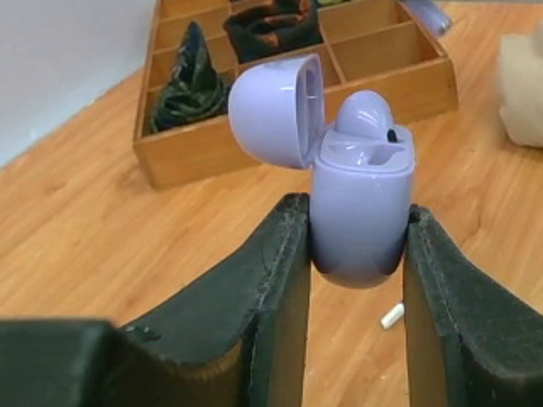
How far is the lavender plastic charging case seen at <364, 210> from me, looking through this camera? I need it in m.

0.123 m

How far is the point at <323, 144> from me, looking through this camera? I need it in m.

0.131 m

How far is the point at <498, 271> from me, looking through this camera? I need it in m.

0.388 m

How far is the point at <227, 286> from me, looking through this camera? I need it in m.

0.096 m

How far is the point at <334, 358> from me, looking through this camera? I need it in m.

0.375 m

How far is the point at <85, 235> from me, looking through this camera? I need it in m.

0.535 m

